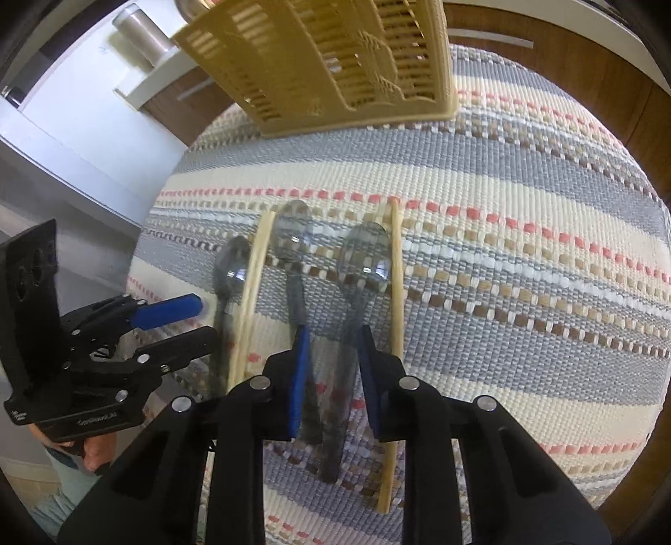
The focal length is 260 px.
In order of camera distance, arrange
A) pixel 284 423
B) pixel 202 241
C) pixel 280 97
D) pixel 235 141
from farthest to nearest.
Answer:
pixel 235 141 > pixel 202 241 > pixel 280 97 > pixel 284 423

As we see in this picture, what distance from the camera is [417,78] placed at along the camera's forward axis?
0.433 ft

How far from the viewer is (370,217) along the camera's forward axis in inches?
6.40

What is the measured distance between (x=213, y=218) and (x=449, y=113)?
22.5 cm

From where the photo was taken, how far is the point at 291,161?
0.204 metres

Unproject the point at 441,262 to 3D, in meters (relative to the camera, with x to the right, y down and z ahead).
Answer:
(0.061, -0.006, 0.139)

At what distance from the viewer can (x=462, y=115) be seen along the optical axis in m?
0.157

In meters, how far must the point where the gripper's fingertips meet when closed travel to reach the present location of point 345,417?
0.048

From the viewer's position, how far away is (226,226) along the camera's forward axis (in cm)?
21.2

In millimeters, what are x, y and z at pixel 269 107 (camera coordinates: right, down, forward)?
(-57, -143, 184)

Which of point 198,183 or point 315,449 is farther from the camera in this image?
point 198,183

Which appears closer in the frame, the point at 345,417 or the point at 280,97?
the point at 345,417

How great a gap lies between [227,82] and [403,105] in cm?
14.2

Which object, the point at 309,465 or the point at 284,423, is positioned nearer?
the point at 284,423

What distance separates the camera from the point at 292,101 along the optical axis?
0.564ft

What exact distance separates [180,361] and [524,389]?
7.58 inches

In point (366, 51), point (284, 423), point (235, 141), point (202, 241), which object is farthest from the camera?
point (235, 141)

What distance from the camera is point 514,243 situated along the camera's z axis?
12.4 cm

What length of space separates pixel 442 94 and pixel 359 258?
0.135 meters

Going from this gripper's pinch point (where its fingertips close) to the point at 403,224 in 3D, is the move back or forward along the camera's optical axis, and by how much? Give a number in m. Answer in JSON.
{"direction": "forward", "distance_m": 0.024}

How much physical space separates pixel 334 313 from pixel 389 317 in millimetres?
34

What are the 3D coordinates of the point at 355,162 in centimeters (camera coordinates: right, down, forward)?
(1.5, -8.3, 18.0)

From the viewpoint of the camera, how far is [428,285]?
0.139 metres

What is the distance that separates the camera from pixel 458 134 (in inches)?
6.07

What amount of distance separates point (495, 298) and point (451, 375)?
4.9cm

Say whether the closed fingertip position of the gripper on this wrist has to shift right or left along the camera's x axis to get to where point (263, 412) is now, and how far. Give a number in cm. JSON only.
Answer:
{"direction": "left", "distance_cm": 2.2}

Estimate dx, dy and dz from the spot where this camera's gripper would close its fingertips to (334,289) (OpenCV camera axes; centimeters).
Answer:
(-0.1, -2.6, 2.9)
